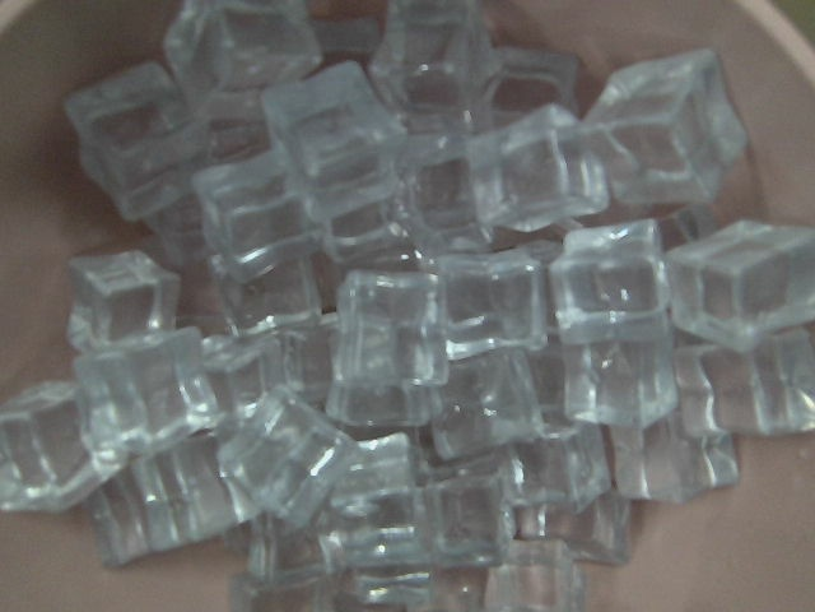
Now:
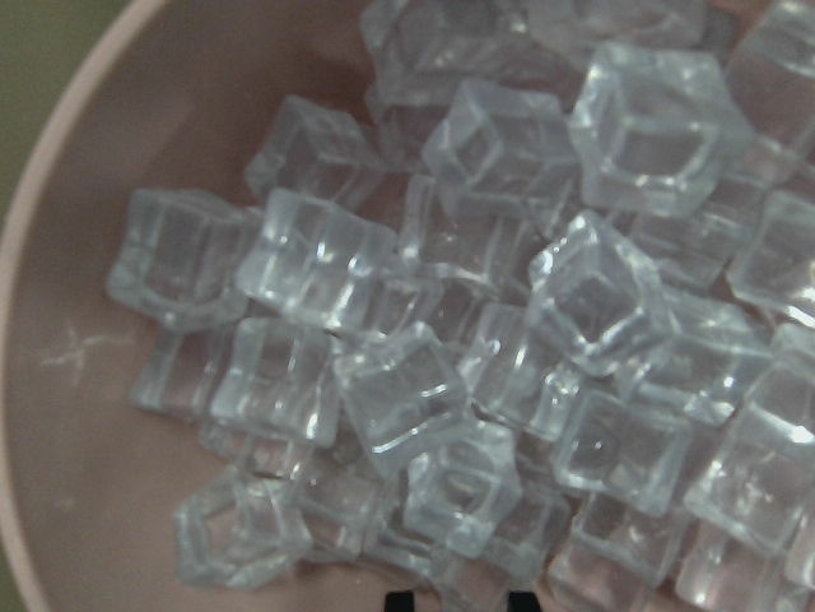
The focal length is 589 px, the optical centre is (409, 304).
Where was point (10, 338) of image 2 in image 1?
out of view
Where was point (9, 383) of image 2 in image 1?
out of view
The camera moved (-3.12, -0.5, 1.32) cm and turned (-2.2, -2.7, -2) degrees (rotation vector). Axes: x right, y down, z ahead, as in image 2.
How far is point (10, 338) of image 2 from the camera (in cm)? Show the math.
Match in image 1: out of view, so can't triangulate
Estimated depth ≈ 9.7 cm
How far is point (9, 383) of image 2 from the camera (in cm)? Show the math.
Match in image 1: out of view, so can't triangulate
Estimated depth ≈ 9.8 cm
